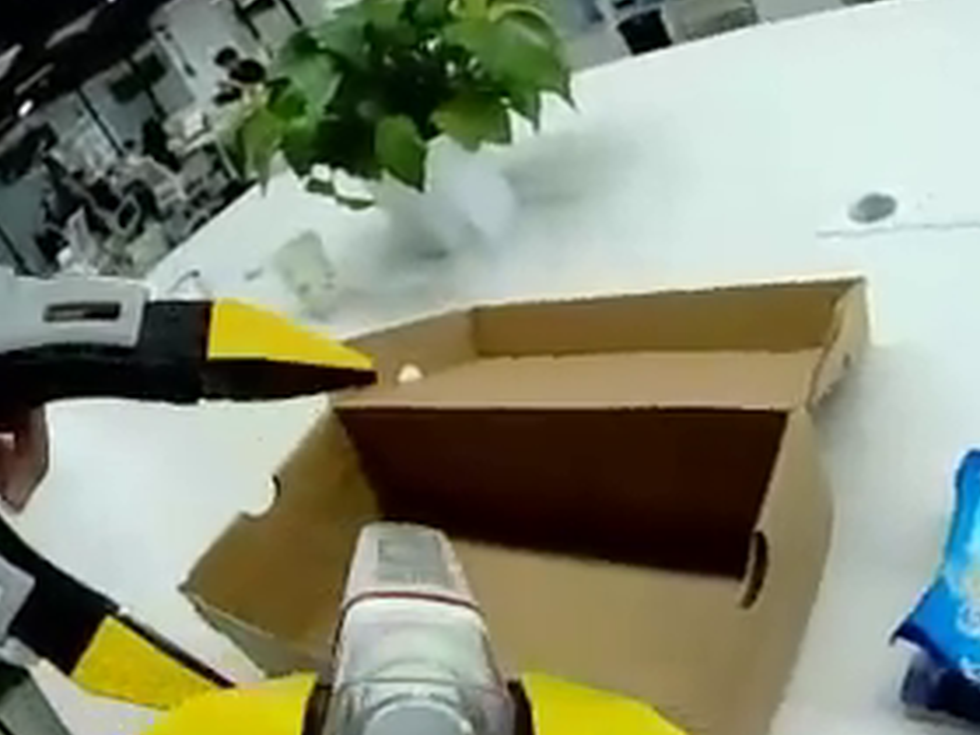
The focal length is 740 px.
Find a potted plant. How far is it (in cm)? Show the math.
Position in the image: (383, 99)
Edges: (300, 36), (501, 142)
Apparent size = sqrt((501 - 300)^2 + (142 - 36)^2) = 227 px
Actual size ≈ 22.9 cm
Depth = focal length * actual size / apparent size = 740 * 22.9 / 227 = 74.7 cm
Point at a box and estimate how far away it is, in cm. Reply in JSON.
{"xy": [614, 460], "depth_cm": 33.7}
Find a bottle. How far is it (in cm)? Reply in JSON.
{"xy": [421, 698], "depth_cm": 9.9}
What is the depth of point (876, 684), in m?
0.229
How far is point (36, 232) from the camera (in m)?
5.623
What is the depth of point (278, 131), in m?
0.748
